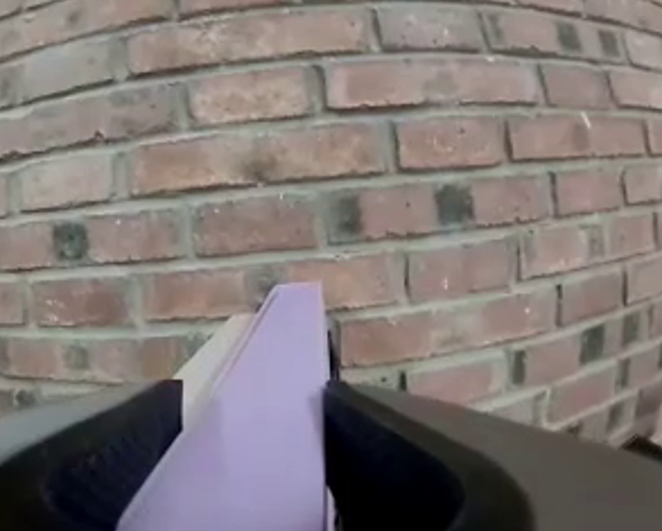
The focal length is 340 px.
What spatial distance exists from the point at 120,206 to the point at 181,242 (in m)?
0.07

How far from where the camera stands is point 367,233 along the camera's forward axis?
1.019ft

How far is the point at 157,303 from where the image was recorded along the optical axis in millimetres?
283

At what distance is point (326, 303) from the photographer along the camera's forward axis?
313mm

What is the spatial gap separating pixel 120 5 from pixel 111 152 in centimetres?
15.8

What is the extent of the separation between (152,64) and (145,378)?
303mm

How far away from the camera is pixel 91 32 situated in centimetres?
23.1

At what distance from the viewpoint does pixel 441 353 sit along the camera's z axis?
342 mm

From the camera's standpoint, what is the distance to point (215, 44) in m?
0.26

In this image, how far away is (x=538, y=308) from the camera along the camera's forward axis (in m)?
0.36

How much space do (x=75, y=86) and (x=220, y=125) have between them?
0.510ft

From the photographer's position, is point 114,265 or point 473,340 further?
point 473,340

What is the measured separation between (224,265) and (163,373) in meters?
0.12

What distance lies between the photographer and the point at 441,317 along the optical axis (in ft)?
1.10

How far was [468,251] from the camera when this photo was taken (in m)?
0.33

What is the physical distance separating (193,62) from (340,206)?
0.628 feet

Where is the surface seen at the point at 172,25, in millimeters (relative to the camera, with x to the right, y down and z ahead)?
(-141, -226, 248)

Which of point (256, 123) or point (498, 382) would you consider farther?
point (498, 382)

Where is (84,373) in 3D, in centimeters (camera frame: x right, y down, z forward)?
(-23.5, 11.8, 27.9)

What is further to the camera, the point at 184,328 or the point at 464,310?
the point at 464,310

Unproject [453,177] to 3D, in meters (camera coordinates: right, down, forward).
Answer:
(0.118, -0.080, 0.320)
